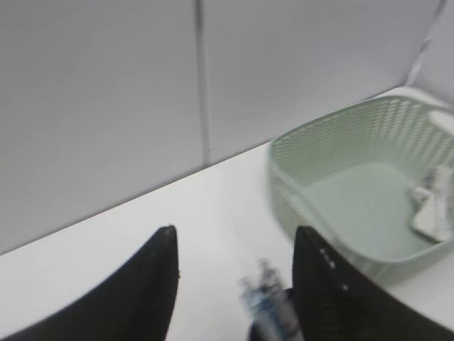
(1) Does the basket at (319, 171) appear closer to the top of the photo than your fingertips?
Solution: Yes.
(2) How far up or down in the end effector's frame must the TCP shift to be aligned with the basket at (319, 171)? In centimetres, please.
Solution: For the arm to point straight at the basket at (319, 171), its up/down shift in the tool frame is 9.2 cm down.
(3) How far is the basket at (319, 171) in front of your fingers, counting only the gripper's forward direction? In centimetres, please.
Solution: The basket at (319, 171) lies ahead of the gripper tips, along the gripper axis, by 28.4 cm.
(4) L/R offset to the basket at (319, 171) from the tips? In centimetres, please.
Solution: Centering the tool tip on the basket at (319, 171) calls for a sideways translation of 10.7 cm to the right.
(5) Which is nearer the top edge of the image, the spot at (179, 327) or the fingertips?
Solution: The fingertips are nearer the top of the image than the spot at (179, 327).
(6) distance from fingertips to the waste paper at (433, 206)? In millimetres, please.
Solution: The distance from the fingertips to the waste paper at (433, 206) is 327 mm.
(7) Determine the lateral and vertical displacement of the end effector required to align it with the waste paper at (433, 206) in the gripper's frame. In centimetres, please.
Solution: The sideways and vertical offset from the gripper's axis to the waste paper at (433, 206) is 21.2 cm to the right and 10.6 cm down.
